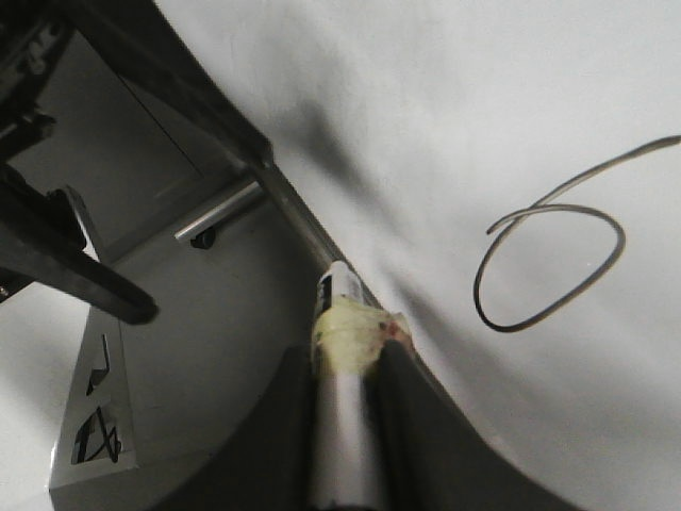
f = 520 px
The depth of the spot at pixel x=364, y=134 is 26.4 cm.
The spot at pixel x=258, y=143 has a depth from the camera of 23.8 cm.
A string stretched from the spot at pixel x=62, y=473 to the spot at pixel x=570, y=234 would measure 51.2 cm.
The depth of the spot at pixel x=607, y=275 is 17.9 cm.
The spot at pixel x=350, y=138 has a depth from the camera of 27.3 cm.
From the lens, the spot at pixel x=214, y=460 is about 7.1 cm away.
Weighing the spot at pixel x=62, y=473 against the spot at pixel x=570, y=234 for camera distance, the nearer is the spot at pixel x=570, y=234.
